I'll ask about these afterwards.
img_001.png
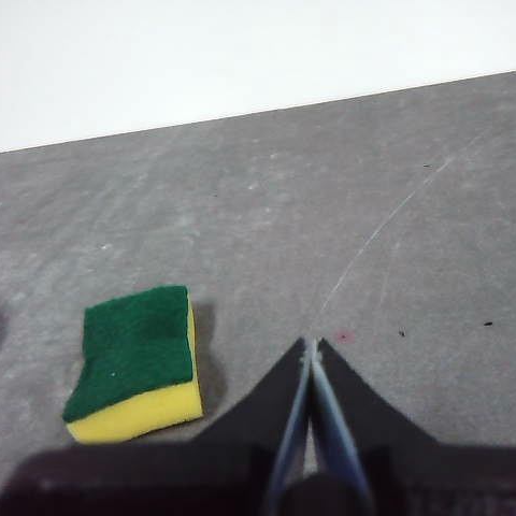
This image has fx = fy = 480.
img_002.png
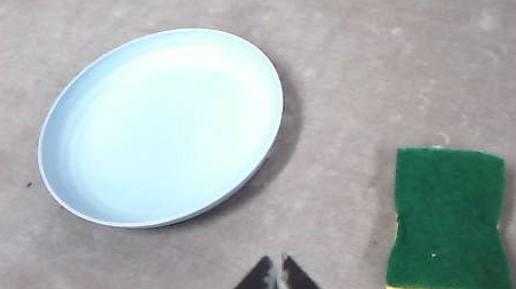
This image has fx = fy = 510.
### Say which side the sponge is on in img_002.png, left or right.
right

